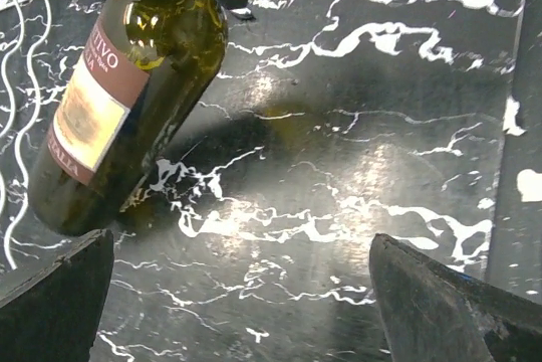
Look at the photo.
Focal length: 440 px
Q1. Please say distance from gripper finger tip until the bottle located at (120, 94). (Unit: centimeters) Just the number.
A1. 13.5

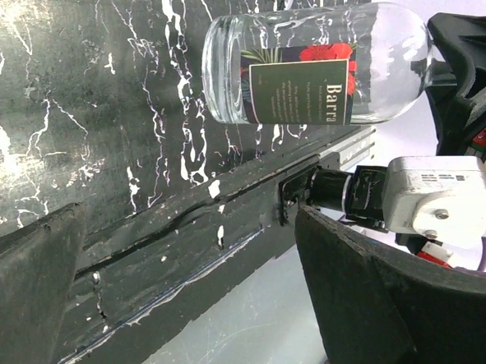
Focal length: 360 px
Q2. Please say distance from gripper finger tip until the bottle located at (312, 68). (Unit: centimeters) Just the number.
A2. 14.9

